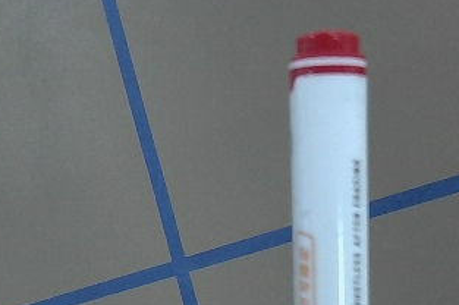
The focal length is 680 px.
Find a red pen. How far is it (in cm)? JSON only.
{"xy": [330, 292], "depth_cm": 12.4}
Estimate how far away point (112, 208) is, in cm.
47.4
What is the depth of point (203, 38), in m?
0.453
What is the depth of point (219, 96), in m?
0.450
